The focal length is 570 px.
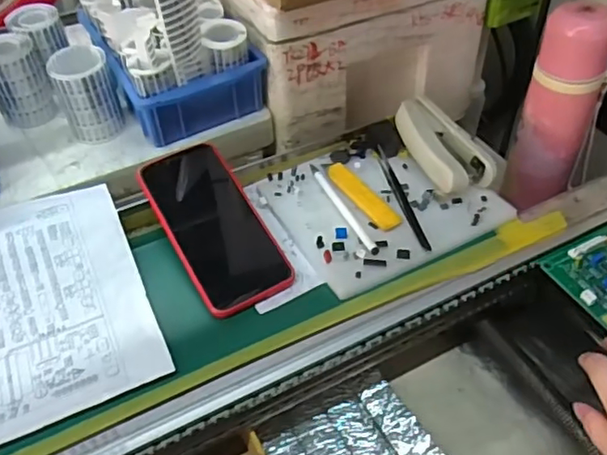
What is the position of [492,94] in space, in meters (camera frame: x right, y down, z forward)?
(0.259, -0.182, 0.786)

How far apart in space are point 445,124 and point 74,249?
14.05 inches

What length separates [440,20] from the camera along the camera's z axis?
1.939 feet

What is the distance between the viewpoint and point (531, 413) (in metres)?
0.510

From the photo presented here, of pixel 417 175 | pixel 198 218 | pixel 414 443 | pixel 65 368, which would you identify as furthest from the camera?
pixel 198 218

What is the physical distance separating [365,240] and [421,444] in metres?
0.179

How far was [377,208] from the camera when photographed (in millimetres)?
520

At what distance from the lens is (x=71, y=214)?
0.493 metres

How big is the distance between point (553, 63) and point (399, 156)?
16.5cm

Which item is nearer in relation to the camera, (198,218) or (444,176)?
(444,176)

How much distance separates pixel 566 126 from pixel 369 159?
198 millimetres

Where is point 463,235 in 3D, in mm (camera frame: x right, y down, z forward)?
(140, 7, 501)

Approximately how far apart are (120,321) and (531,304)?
0.401 m

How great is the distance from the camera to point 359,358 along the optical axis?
0.456m

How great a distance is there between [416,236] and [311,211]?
98 mm

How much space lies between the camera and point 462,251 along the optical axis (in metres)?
0.497

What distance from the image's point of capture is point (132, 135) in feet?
1.833

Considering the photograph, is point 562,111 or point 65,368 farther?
point 562,111

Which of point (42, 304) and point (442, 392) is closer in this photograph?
point (42, 304)

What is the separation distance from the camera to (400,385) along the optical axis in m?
0.534

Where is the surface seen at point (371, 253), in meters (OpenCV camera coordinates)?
(0.057, 0.021, 0.480)

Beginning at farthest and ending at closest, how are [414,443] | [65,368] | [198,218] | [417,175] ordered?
[198,218] > [417,175] > [414,443] > [65,368]

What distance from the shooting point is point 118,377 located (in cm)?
41.2
